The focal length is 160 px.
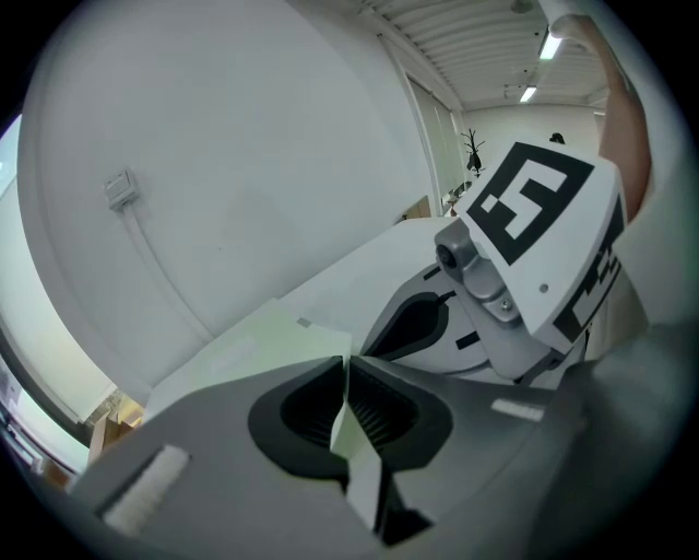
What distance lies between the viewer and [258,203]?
1.470 ft

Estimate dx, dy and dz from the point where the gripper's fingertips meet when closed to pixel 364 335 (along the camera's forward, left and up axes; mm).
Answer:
(153, -23, -46)

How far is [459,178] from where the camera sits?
2.895 metres

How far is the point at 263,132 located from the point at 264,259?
0.426m

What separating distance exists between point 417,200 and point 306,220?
973mm

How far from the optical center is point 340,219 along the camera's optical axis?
0.667 meters

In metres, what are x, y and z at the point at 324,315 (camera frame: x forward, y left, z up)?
(0.337, 0.044, -0.084)

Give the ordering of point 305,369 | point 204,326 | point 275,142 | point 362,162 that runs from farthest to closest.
point 362,162, point 275,142, point 204,326, point 305,369

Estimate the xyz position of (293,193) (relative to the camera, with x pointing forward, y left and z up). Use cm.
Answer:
(51.6, 18.0, 28.4)

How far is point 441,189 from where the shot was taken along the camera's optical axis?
2092mm

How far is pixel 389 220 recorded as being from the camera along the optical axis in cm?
90.8

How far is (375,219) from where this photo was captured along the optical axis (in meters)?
0.820

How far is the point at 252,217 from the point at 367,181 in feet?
1.886

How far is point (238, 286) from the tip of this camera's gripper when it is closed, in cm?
47.2

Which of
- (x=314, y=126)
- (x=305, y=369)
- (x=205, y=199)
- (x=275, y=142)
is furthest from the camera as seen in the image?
(x=314, y=126)

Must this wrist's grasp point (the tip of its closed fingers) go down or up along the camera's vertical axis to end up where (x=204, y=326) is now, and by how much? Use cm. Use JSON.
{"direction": "down", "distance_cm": 9.7}

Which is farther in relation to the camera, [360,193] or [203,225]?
[360,193]

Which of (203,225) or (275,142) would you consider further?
(275,142)

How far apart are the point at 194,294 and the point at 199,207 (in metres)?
0.242

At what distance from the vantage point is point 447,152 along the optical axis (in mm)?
2236

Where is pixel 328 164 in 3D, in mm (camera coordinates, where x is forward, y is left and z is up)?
(585, 70, 446)

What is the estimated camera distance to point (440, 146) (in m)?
2.009

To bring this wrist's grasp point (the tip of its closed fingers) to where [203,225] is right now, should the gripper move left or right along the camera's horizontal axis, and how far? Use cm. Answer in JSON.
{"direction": "left", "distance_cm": 39.6}

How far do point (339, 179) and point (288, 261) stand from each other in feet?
1.321

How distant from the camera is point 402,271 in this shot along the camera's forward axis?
375 millimetres

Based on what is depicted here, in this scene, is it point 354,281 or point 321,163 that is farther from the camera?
point 321,163

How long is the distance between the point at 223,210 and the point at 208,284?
0.708ft
